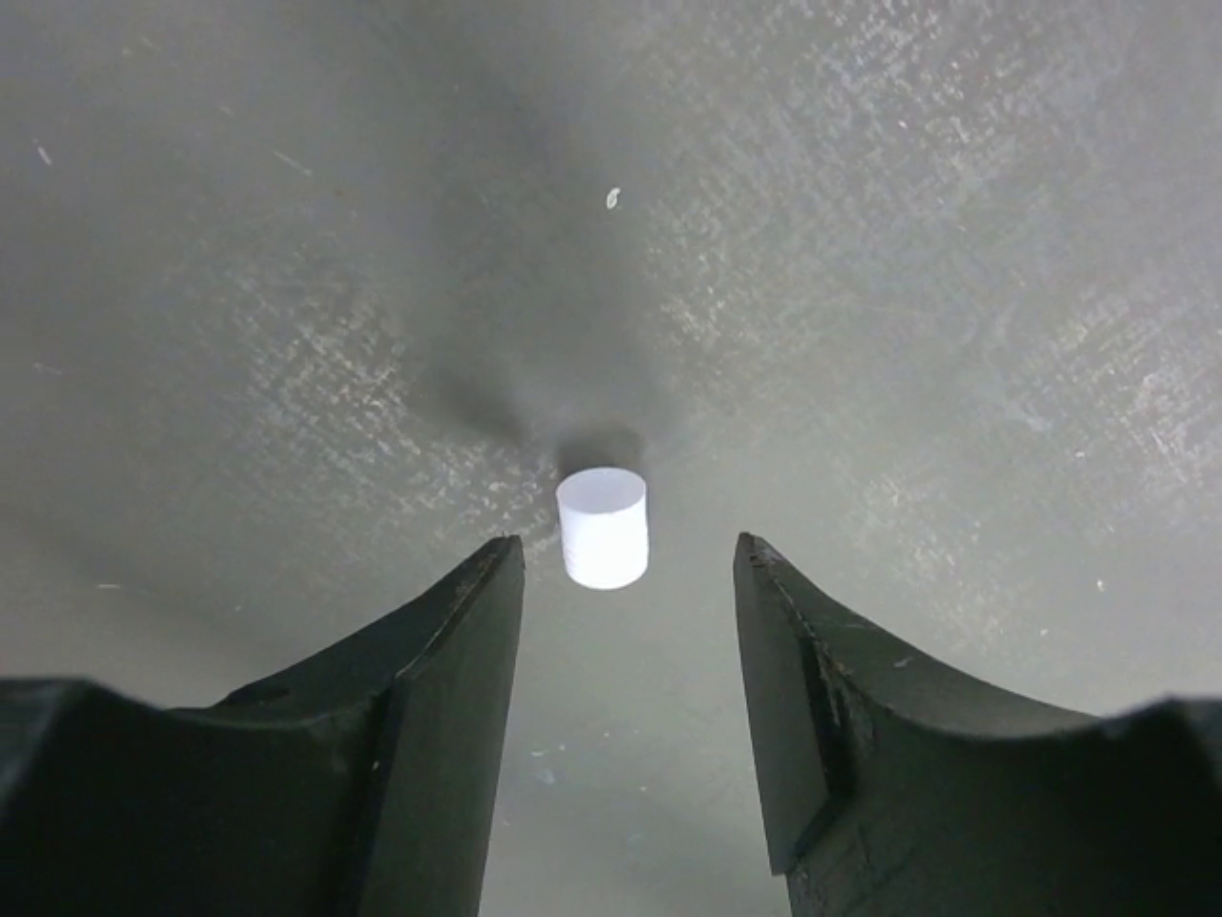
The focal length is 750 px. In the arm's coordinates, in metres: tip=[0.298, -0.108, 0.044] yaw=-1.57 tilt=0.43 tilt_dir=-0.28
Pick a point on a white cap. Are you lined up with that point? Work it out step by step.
White cap: at (606, 530)
Spot straight below the gripper: (625, 555)
Error right in the picture ≈ -0.004 m
Error up in the picture ≈ 0.007 m
Picture right, in the arm's axes = (cos(yaw), sin(yaw)) = (cos(-1.57), sin(-1.57)) = (0.001, -1.000)
Picture up, in the arm's axes = (-sin(yaw), cos(yaw)) = (1.000, 0.001)
Move = error right × picture right + error up × picture up = -0.004 × (0.001, -1.000) + 0.007 × (1.000, 0.001) = (0.007, 0.004) m
Target = tip + move = (0.298, -0.108) + (0.007, 0.004) = (0.305, -0.104) m
Distance to move = √(0.007² + 0.004²) = 0.008 m
Lined up (within 0.02 m)? 0.008 < 0.02, so yes
